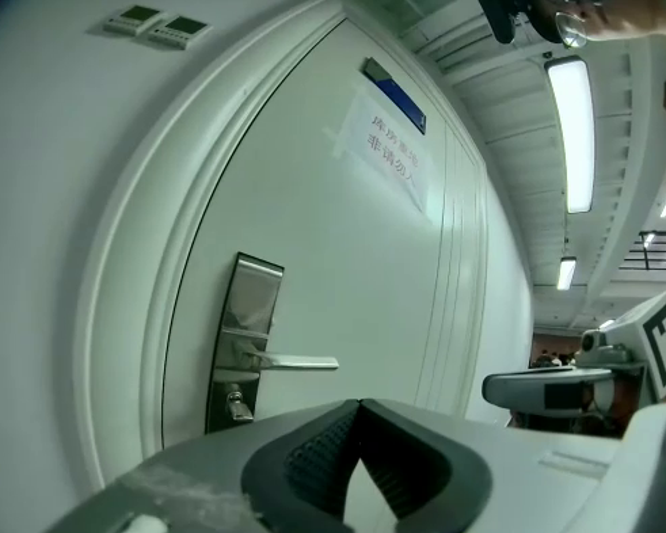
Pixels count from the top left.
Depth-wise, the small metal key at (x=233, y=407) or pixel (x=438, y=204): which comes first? The small metal key at (x=233, y=407)
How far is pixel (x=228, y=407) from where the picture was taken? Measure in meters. 0.226 m
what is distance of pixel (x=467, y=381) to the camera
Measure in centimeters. 68.6 cm
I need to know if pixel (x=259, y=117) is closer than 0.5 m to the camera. Yes
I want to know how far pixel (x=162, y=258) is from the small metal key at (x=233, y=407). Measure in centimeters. 21.5 cm
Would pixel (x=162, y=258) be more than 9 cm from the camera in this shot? Yes
